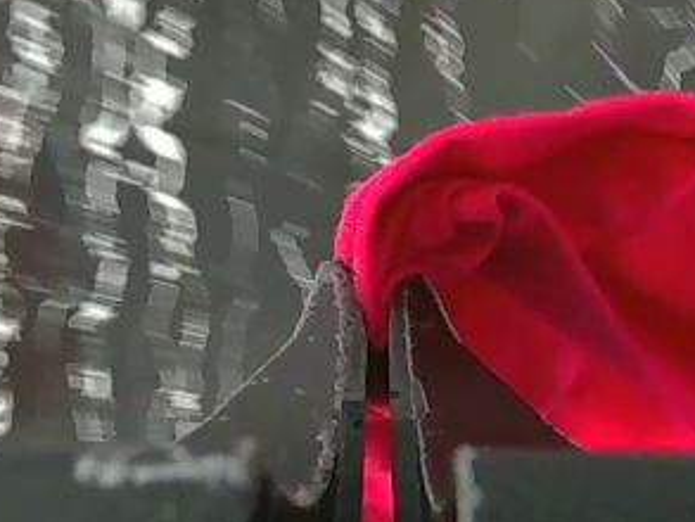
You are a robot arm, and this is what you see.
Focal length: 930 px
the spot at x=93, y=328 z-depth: 53.4 centimeters
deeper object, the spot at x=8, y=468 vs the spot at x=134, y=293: The spot at x=134, y=293
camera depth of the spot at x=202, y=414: 49.1 centimeters
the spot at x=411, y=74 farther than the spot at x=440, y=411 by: 33.6 centimeters
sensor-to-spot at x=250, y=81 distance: 47.7 centimeters
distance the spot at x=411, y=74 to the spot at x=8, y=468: 40.3 centimeters
